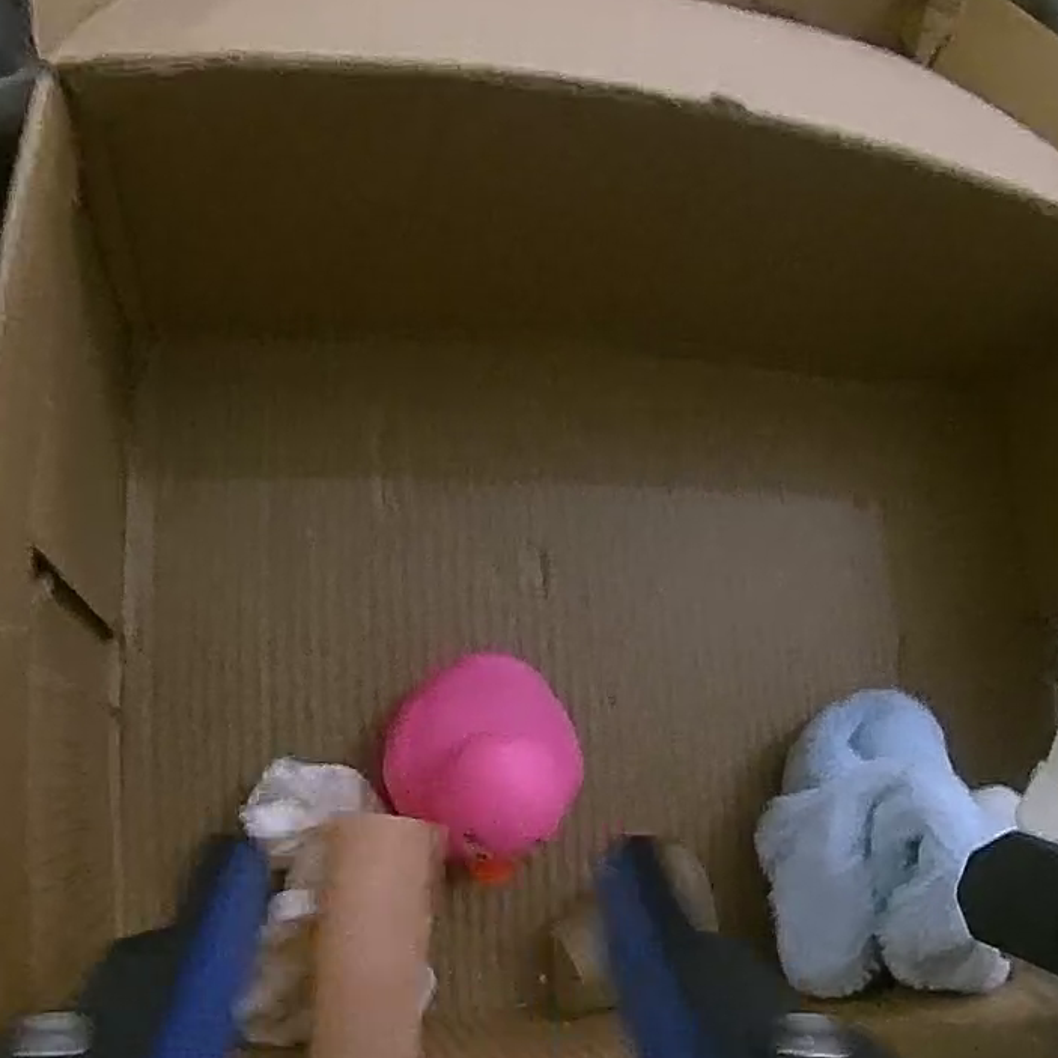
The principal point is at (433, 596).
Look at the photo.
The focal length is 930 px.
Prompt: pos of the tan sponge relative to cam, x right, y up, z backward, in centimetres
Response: (-1.1, -6.4, -17.0)

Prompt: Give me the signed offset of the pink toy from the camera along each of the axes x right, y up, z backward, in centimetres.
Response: (1.1, -2.9, -18.7)

